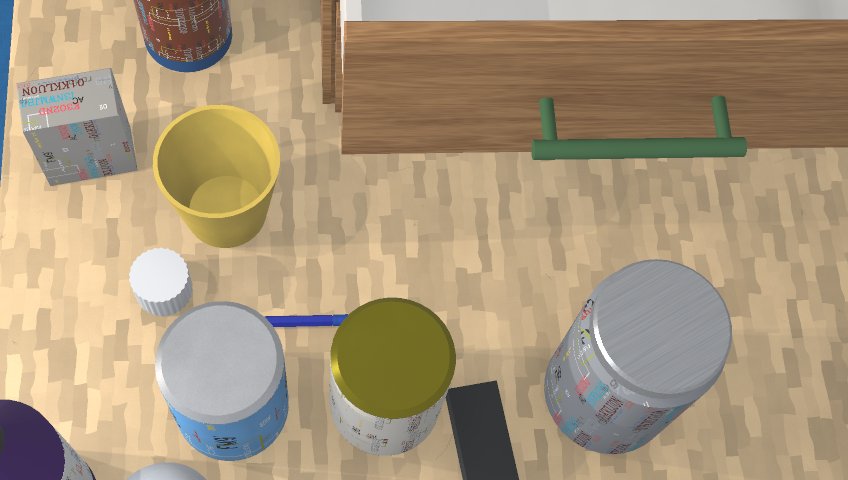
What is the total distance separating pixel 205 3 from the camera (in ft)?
2.65

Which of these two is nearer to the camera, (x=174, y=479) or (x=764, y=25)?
(x=764, y=25)

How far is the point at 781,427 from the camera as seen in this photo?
811 mm

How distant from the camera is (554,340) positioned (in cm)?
82.2

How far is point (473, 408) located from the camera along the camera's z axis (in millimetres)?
779

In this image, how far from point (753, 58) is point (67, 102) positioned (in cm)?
42.8

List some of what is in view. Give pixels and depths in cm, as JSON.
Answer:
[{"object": "box", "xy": [77, 126], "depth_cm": 76.8}, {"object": "cap", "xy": [161, 281], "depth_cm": 78.6}]

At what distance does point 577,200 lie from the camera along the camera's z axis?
0.86m

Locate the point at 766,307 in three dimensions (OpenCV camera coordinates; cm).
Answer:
(24.3, 4.8, 84.3)

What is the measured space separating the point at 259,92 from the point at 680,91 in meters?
0.35

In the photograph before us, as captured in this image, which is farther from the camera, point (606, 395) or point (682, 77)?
point (606, 395)

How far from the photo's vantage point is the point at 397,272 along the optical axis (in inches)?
32.74

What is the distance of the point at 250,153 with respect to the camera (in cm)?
81.2

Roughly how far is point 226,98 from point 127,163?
0.297 feet

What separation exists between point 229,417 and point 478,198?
27.1 centimetres

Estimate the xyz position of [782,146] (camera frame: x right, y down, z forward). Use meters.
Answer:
(0.219, -0.057, 0.725)

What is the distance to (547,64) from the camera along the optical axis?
61.8 centimetres

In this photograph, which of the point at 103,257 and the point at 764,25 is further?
the point at 103,257
